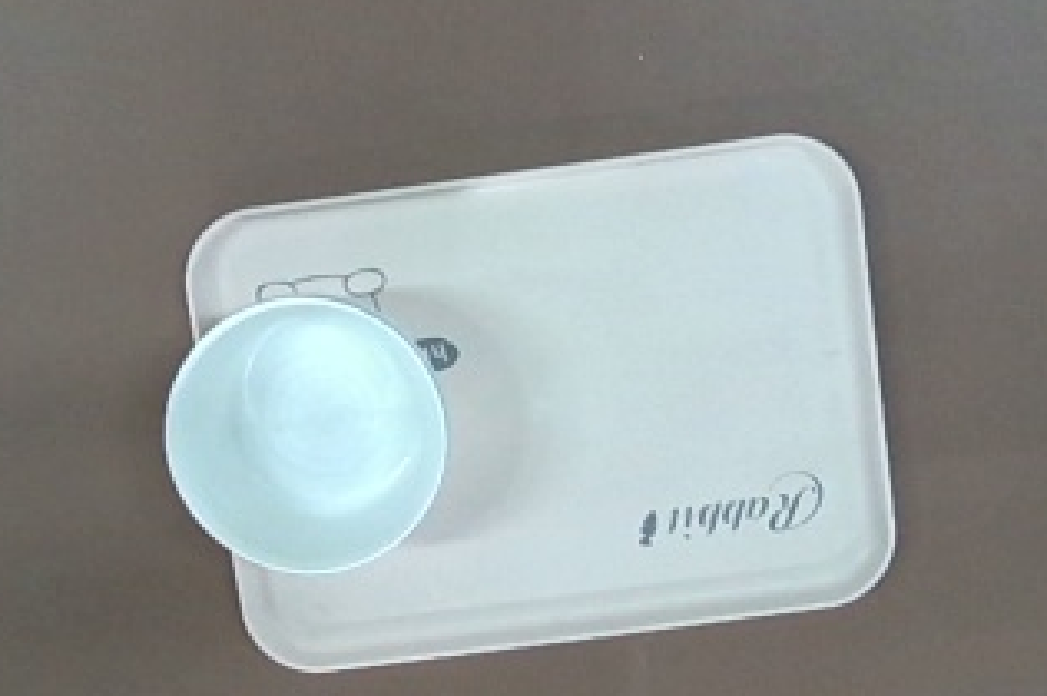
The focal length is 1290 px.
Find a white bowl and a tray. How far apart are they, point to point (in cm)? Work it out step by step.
White bowl: at (306, 439), depth ≈ 58.2 cm
Tray: at (647, 339), depth ≈ 58.6 cm
Gap in the image plane ≈ 16.1 cm
Depth gap = 58.6 - 58.2 = 0.4 cm
Total distance = √(gap in the image plane² + depth gap²) = √(16.1² + 0.4²) = 16.1 cm
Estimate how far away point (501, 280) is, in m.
0.585
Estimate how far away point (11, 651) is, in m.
0.614
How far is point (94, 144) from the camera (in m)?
0.583
